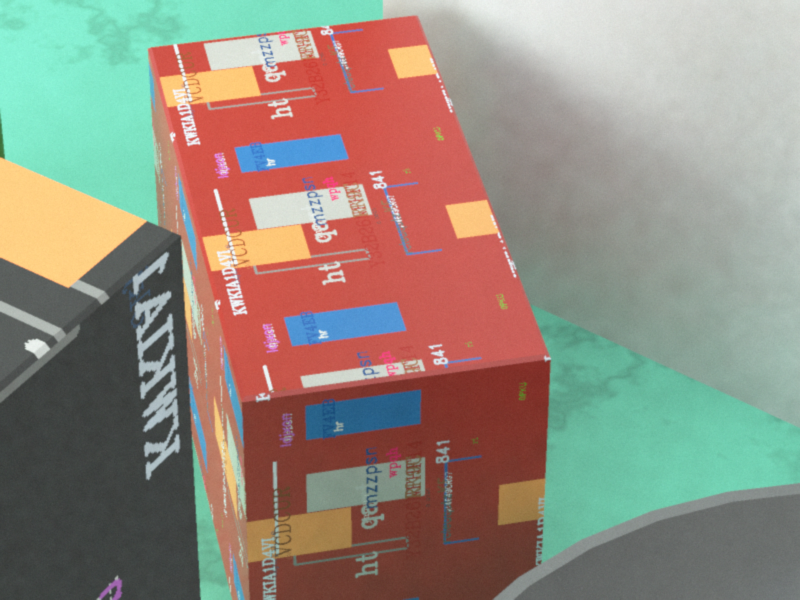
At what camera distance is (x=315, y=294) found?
2.057 ft

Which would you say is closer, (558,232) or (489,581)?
(489,581)

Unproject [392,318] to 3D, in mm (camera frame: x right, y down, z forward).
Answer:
(-2, 4, 621)

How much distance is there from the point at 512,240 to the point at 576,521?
0.082 m

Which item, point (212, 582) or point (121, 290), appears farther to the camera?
point (212, 582)

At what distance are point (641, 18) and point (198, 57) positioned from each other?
9.9 centimetres

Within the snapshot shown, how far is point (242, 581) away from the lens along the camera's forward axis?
64.7cm

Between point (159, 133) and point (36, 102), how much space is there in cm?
12.9

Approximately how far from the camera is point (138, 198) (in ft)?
2.572

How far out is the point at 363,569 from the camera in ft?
2.097

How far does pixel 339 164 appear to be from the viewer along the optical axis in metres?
0.660

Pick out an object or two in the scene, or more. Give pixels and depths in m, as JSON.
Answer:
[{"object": "box", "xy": [348, 320], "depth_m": 0.621}]

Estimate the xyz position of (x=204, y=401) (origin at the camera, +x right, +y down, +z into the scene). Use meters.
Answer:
(-0.043, 0.022, 0.675)

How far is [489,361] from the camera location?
0.611 metres

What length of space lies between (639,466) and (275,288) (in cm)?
12.0

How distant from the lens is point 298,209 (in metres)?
0.648

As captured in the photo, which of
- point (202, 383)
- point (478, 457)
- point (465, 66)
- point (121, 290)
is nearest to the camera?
point (121, 290)

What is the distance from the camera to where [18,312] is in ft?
1.452
